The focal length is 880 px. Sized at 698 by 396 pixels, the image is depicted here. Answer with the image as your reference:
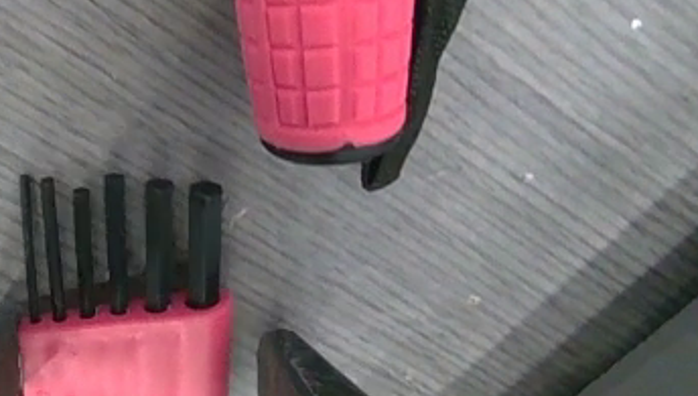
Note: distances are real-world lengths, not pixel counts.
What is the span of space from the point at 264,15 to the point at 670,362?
0.291 feet

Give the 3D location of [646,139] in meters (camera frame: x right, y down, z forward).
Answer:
(0.044, -0.009, 0.146)

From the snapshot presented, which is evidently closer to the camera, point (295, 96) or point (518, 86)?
point (295, 96)

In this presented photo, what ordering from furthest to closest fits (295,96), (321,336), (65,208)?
(321,336) → (65,208) → (295,96)

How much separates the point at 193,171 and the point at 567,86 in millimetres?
56

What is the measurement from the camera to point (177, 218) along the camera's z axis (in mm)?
135

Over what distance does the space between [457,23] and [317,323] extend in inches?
2.16

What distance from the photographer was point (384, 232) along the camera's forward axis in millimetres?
145

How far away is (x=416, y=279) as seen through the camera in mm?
151

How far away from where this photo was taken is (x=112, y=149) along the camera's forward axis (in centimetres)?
12.9

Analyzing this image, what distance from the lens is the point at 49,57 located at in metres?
0.12

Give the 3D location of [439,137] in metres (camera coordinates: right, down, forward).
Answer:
(0.013, -0.009, 0.139)

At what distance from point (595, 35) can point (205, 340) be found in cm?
7.2

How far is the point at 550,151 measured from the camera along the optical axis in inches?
5.66

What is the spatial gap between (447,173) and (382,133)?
3.2 cm

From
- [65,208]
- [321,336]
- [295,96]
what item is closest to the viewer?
[295,96]

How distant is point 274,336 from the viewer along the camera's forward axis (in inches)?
5.40

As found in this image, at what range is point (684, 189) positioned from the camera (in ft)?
0.50

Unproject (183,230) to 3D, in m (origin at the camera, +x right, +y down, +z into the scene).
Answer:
(-0.026, 0.005, 0.137)

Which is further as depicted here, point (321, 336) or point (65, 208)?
point (321, 336)

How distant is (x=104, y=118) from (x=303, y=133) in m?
0.03

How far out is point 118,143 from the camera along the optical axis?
12.8 cm
